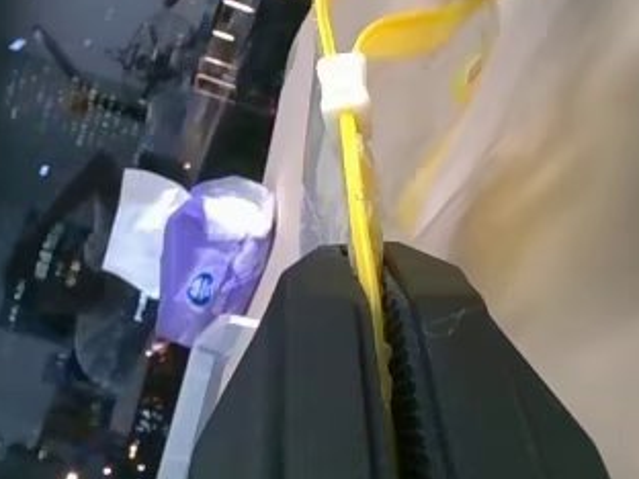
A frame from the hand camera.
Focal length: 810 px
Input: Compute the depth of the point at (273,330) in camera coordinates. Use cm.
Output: ~7.6 cm.
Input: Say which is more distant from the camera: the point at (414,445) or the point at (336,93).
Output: The point at (336,93).
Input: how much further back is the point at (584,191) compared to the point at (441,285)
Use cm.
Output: ~12.4 cm.
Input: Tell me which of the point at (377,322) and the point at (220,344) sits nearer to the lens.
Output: The point at (377,322).
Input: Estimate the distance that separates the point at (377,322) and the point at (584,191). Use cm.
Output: ~14.1 cm.
